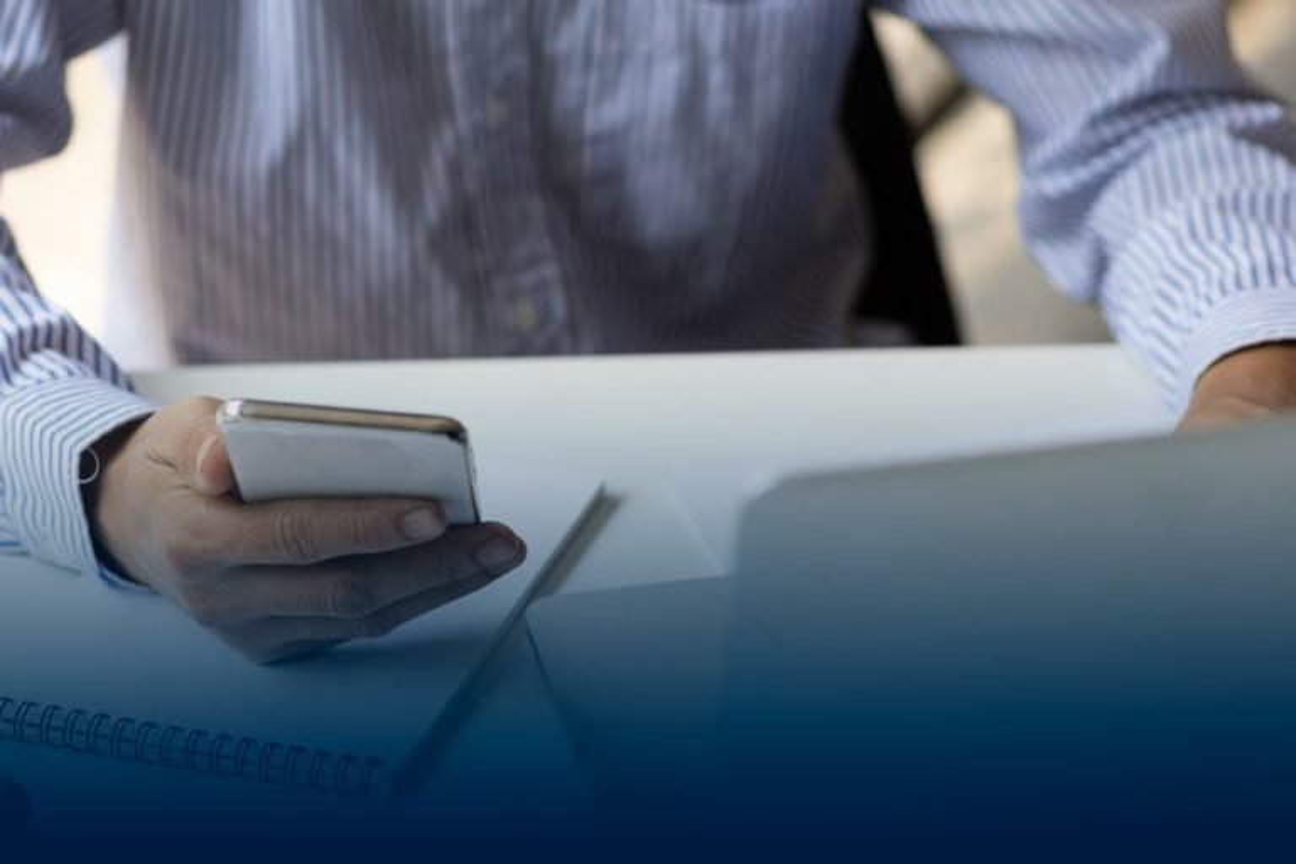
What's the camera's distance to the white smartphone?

Around 67.9cm.

